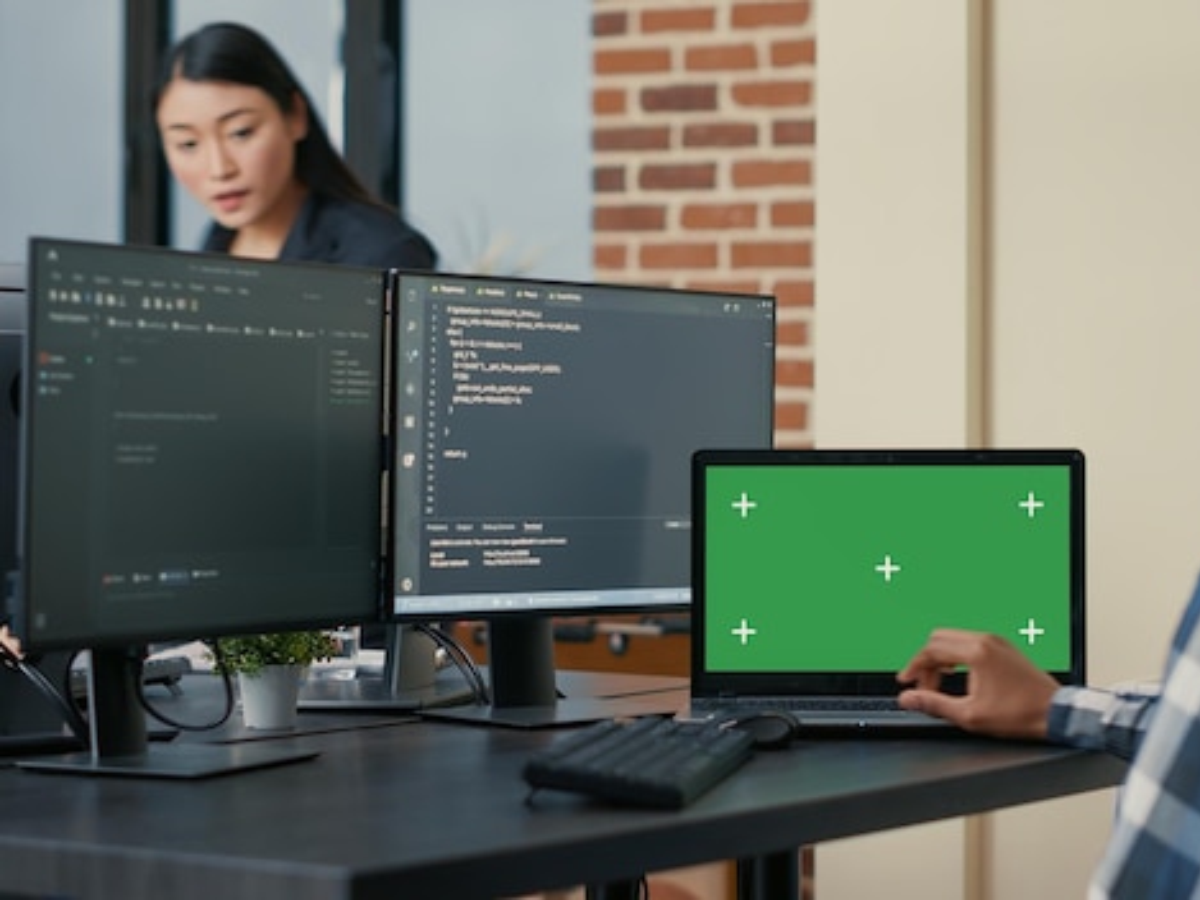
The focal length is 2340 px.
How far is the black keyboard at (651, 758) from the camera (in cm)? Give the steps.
Edges: (539, 753), (737, 771)
Real span ≈ 15.3 cm
Span in the image = √((737 - 539)² + (771 - 753)²) = 199 px
Depth = focal length × real span / span in the image = 2340 × 15.3 / 199 = 179.9 cm
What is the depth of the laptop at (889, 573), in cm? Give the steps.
Edges: (692, 588), (1086, 588)
Real span ≈ 38.8 cm
Span in the image = 1086 - 692 = 394 px
Depth = focal length × real span / span in the image = 2340 × 38.8 / 394 = 230.4 cm
